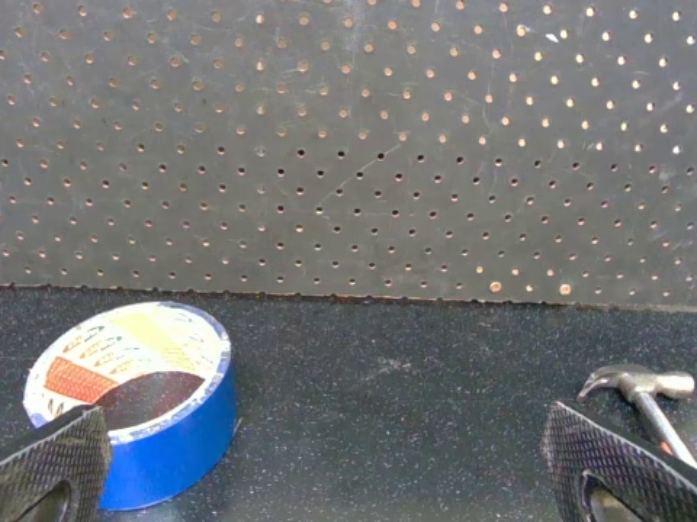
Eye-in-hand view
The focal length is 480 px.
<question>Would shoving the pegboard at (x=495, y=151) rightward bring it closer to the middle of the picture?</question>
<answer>no</answer>
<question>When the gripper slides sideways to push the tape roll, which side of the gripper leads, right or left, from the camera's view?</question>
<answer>left</answer>
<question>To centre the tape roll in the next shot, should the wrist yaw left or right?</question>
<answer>left</answer>
